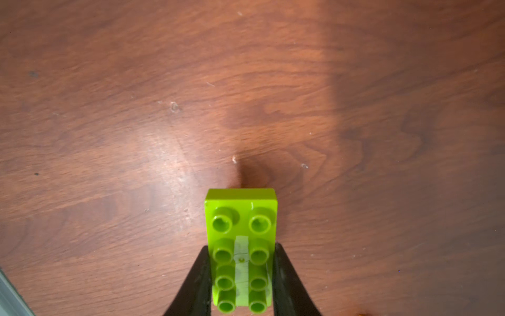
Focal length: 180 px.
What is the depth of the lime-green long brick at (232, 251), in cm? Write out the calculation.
Real size ~ 3.1 cm
Opposite edges: (208, 251), (274, 251)
Size in pixels = 274 - 208 = 66 px
Distance from the camera = focal length * real size / size in pixels = 180 * 3.1 / 66 = 8.5 cm
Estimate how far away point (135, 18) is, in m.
0.087
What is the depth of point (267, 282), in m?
0.081
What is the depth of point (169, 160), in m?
0.108
